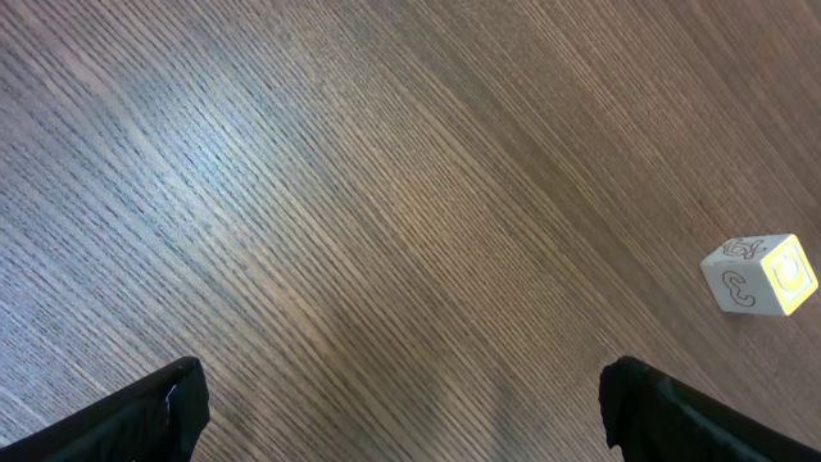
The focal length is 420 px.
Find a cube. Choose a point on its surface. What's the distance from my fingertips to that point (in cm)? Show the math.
Where the fingertips would meet: at (408, 379), depth ≈ 9.5 cm
Cube: at (757, 270), depth ≈ 19.5 cm
Forward = object depth − fingertip depth = 19.5 − 9.5 = 10.0 cm
Right of the fingertips ≈ 16.5 cm
Down from the fingertips ≈ -1.6 cm
Total distance = √(forward² + right² + down²) = √(10.0² + 16.5² + (-1.6)²) = 19.4 cm
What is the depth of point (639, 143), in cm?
22.2
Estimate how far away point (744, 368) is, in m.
0.224
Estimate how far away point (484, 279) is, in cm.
18.3
